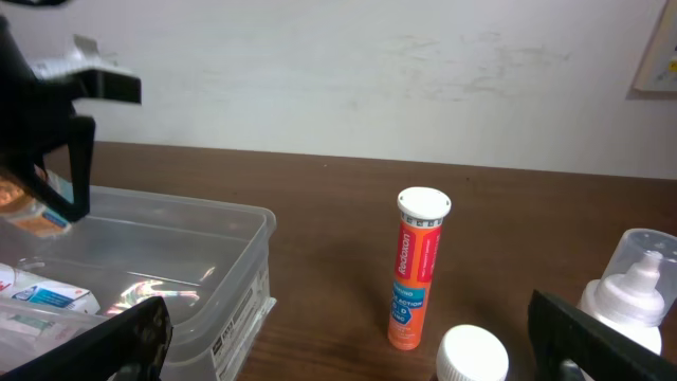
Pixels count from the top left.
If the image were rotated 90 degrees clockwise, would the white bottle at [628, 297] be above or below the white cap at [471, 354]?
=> below
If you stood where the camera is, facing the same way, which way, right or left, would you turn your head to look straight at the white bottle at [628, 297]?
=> right
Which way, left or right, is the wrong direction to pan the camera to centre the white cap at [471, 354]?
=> left
